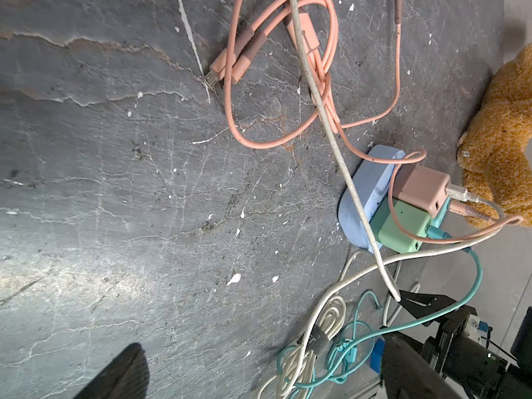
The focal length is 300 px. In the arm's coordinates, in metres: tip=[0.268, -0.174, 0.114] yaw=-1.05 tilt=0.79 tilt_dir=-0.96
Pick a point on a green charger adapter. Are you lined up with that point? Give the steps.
Green charger adapter: at (415, 220)
Spot straight below the gripper: (135, 238)
Error right in the picture ≈ 0.228 m
Error up in the picture ≈ -0.048 m (measured in the arm's xy plane; from this camera angle, the point appears above the landing spot)
Picture right, in the arm's axes = (cos(yaw), sin(yaw)) = (cos(-1.05), sin(-1.05)) = (0.498, -0.867)
Picture up, in the arm's axes = (-sin(yaw), cos(yaw)) = (0.867, 0.498)
Move = error right · picture right + error up · picture up = 0.228 · (0.498, -0.867) + (-0.048) · (0.867, 0.498) = (0.072, -0.222) m
Target = tip + move = (0.268, -0.174) + (0.072, -0.222) = (0.340, -0.396) m
Distance to move = √(0.072² + (-0.222)²) = 0.233 m
Lined up (within 0.02 m)? 0.233 ≥ 0.02, so no
